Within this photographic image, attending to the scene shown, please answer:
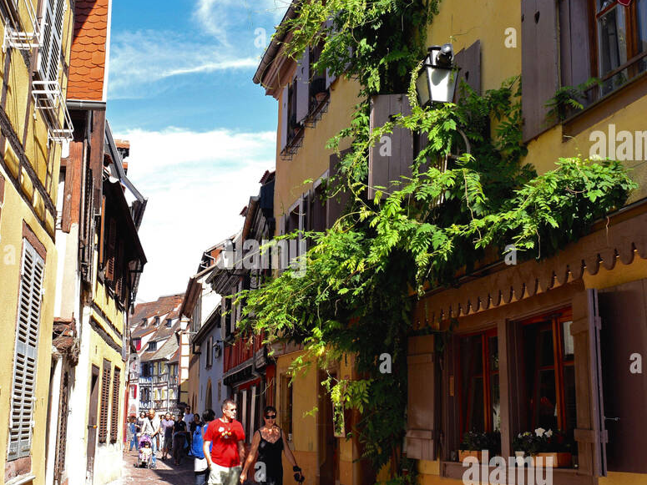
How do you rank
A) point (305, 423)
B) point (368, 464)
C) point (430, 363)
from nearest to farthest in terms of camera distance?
point (430, 363) → point (368, 464) → point (305, 423)

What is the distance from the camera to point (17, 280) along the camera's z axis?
6983 millimetres

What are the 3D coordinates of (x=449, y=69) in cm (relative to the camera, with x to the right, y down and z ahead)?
(123, -170, 826)

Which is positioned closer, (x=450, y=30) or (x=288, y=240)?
(x=450, y=30)

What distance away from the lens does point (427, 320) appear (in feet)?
28.4

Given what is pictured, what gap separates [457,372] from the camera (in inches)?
348

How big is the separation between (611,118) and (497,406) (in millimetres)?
3208

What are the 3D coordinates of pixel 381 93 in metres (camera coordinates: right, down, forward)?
(0.70, -1.83, 10.23)

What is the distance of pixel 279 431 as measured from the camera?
38.4 ft

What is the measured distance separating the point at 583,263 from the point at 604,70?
201cm

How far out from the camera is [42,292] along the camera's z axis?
27.9 ft

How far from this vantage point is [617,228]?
561 cm

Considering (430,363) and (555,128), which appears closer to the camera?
(555,128)

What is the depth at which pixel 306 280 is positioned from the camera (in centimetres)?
950

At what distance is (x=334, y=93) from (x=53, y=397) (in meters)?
6.74

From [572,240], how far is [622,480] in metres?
1.77

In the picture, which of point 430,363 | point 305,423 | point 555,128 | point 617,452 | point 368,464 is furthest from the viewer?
point 305,423

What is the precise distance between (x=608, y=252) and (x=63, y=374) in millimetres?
9220

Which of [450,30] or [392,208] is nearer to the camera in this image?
[392,208]

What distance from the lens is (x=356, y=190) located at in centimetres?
986

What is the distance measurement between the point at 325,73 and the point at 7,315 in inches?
348

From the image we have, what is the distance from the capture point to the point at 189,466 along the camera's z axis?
1102 inches

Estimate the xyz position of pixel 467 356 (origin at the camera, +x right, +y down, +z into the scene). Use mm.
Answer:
(1560, 1254, 8951)
